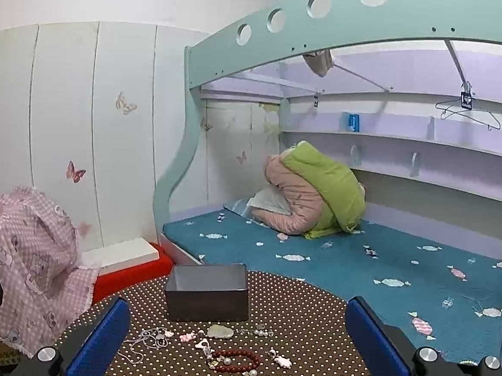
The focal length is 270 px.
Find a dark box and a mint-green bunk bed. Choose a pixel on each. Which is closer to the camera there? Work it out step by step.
Dark box: pixel (207, 299), depth: about 43.5 cm
Mint-green bunk bed: pixel (367, 22), depth: about 60.1 cm
Compare the depths: 43.5 < 60.1
Closer to the camera: dark box
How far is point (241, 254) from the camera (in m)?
1.356
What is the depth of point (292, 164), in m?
1.575
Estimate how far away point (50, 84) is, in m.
1.092
